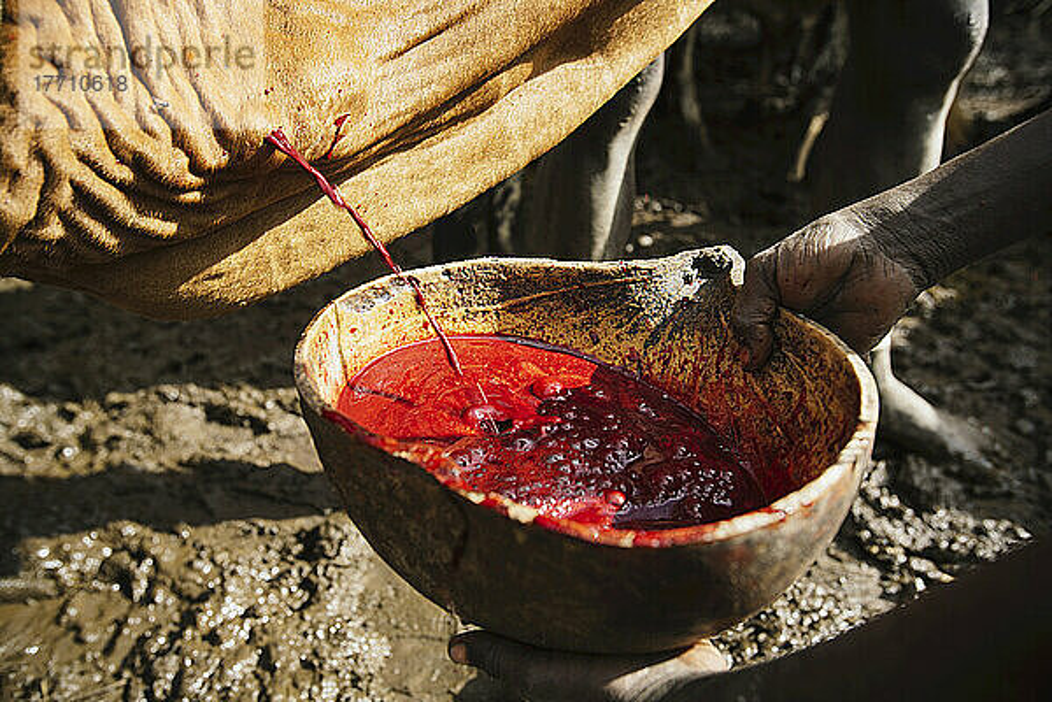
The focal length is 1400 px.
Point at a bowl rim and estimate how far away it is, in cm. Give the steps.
Pixel: (577, 527)
Opposite edges: (293, 374), (851, 469)
Apparent span = √((851 - 293)² + (469 - 374)²) = 566 px
Real span ≈ 26.6 cm
Depth = focal length · real span / apparent span = 1400 · 26.6 / 566 = 65.8 cm
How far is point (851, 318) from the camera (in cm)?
83.5
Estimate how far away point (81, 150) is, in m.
0.75
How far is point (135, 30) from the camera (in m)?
0.75
